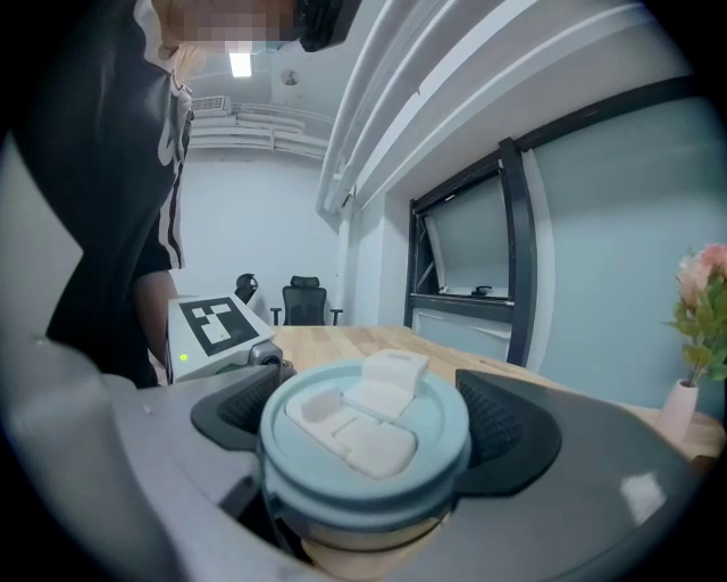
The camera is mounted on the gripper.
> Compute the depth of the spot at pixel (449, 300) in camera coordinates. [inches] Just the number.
41.8
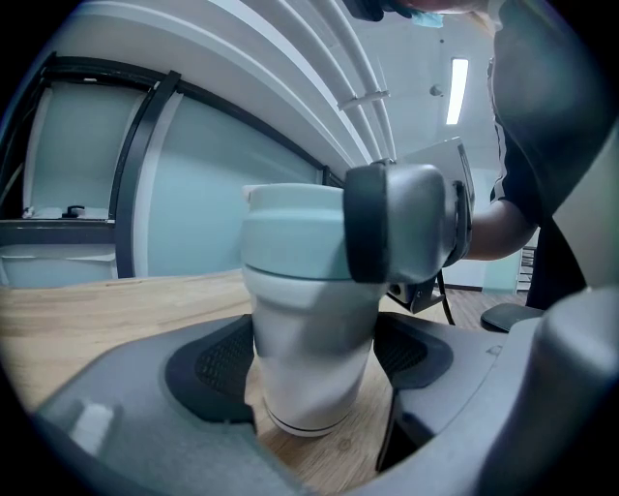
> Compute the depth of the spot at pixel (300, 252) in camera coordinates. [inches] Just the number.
2.0
